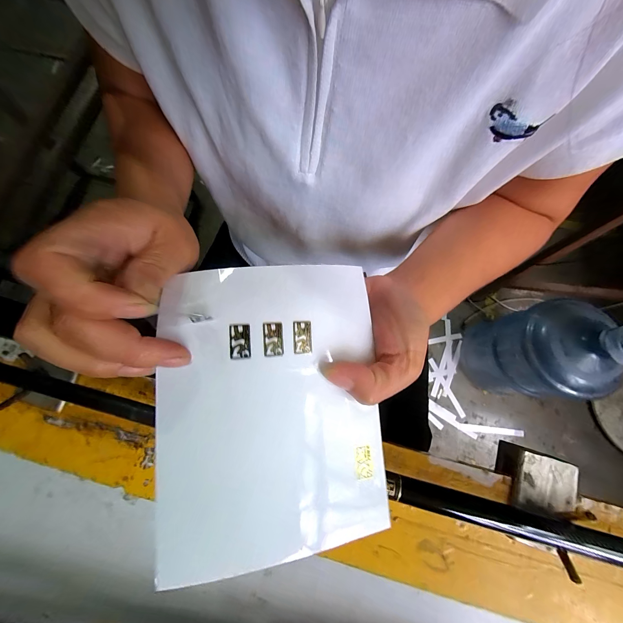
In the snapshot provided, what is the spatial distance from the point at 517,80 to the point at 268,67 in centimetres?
14.3

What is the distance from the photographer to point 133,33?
0.621 feet

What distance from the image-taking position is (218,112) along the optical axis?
0.21 metres

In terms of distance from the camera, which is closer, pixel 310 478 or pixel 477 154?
pixel 310 478

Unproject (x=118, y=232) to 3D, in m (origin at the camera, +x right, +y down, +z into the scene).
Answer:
(-0.094, -0.038, 0.129)

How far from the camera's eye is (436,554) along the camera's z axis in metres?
0.25

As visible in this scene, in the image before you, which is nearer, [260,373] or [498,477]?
[260,373]

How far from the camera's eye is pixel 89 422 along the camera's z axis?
282 mm

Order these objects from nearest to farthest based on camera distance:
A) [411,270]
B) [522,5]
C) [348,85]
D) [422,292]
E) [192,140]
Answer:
[522,5]
[348,85]
[422,292]
[411,270]
[192,140]

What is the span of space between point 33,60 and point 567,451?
2.44 m

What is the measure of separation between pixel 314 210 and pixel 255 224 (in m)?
0.10

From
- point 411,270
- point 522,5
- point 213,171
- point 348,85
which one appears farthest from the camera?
point 213,171

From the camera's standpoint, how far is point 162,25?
175 millimetres

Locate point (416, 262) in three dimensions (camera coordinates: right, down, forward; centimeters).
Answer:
(9.1, -4.3, 23.0)

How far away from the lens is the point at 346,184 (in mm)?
217

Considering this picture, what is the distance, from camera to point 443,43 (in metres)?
0.14

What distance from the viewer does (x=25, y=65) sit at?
98.4 cm

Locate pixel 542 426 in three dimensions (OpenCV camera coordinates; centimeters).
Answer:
(81.5, 40.4, 93.6)

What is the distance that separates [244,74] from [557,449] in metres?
1.32

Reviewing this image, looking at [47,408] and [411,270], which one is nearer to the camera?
[411,270]

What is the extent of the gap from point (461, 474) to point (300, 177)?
1.053ft

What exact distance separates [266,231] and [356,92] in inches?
7.00

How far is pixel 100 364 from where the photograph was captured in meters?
0.12
